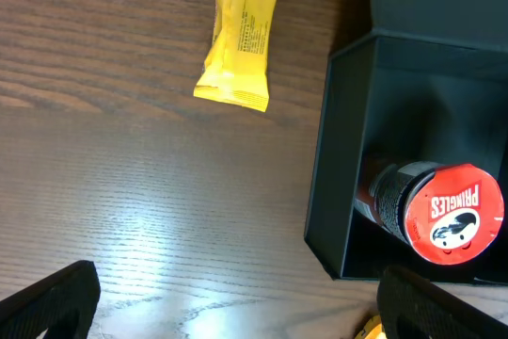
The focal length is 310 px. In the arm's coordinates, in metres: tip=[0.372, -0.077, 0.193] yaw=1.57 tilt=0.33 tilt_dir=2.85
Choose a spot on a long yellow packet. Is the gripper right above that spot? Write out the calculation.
Long yellow packet: pixel (232, 83)
Where the gripper would land: (215, 176)
Error right in the picture ≈ 0.014 m
Error up in the picture ≈ 0.084 m
Picture right, in the arm's axes = (cos(yaw), sin(yaw)) = (cos(1.57), sin(1.57)) = (0.001, 1.000)
Picture up, in the arm's axes = (-sin(yaw), cos(yaw)) = (-1.000, 0.001)
Move = error right × picture right + error up × picture up = 0.014 × (0.001, 1.000) + 0.084 × (-1.000, 0.001) = (-0.084, 0.014) m
Target = tip + move = (0.372, -0.077) + (-0.084, 0.014) = (0.288, -0.063) m
Length of the move = √((-0.084)² + 0.014²) = 0.085 m
Lined up (within 0.02 m)? 0.085 ≥ 0.02, so no
